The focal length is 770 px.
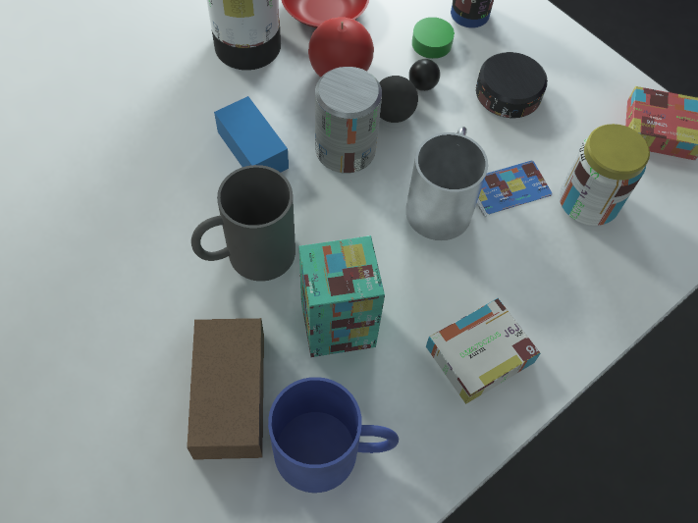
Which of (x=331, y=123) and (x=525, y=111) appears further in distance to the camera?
(x=525, y=111)

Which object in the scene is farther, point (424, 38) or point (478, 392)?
point (424, 38)

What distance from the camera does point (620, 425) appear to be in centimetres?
150.4

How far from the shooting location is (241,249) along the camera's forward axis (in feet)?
2.624

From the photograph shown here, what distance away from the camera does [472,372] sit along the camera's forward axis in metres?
0.782

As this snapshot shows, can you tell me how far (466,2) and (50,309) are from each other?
0.646 m

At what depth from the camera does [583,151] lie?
0.845 metres

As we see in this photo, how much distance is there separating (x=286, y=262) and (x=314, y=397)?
17.0 centimetres

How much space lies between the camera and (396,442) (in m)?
0.710

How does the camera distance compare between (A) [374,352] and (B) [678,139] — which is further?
(B) [678,139]

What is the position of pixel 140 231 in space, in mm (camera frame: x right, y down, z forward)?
(-239, -35, 881)

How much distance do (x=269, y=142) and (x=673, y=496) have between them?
41.50 inches

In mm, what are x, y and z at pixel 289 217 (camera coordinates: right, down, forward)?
(-61, -45, 780)

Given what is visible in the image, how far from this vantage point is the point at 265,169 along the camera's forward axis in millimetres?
792

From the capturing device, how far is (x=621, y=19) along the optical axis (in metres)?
2.035

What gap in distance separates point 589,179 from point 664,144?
170 millimetres

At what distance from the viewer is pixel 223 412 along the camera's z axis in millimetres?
735
